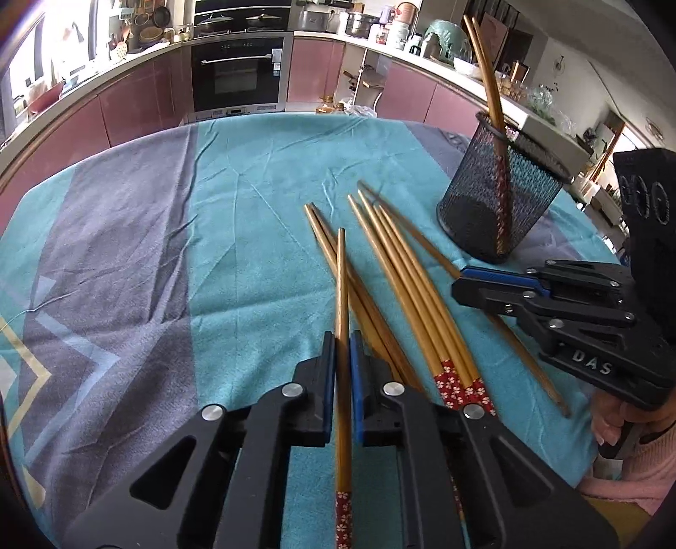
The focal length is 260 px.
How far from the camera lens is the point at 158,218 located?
6.11 inches

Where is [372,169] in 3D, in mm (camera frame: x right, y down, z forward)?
(31, -99, 234)

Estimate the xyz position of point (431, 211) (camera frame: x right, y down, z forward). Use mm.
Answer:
(79, -53, 212)

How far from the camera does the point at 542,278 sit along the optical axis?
5.00 inches

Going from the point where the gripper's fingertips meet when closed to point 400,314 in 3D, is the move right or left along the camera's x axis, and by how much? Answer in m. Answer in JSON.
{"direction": "right", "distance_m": 0.035}

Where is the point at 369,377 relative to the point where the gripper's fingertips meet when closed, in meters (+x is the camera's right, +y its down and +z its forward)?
(0.011, 0.002, -0.044)

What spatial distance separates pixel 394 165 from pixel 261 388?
0.23 meters

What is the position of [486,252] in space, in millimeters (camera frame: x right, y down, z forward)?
(116, -16, 183)

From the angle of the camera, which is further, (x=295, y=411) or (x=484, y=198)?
(x=484, y=198)

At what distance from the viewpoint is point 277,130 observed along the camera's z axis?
244 mm

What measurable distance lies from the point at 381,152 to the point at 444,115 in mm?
755

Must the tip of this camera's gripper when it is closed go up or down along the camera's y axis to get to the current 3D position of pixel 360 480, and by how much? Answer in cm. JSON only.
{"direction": "down", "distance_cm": 6.0}

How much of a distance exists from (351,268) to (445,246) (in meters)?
0.08

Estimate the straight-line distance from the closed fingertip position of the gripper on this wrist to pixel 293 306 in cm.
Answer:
3.1

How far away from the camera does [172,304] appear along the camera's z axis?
0.404 feet

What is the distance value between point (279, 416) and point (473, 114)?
0.91 m

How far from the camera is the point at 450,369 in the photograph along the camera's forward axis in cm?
12.7

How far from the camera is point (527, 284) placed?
0.390ft

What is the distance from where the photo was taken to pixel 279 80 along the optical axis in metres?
1.72

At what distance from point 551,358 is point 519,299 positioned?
3.8 centimetres

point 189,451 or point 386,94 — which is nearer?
point 189,451

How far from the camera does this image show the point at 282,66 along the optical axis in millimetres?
1608

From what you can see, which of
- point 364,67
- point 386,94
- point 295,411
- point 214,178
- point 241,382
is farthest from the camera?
point 364,67

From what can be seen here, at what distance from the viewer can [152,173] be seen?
181mm

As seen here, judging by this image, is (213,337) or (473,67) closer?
(213,337)

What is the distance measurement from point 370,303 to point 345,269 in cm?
2.4

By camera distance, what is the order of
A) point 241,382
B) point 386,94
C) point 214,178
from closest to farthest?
1. point 241,382
2. point 214,178
3. point 386,94
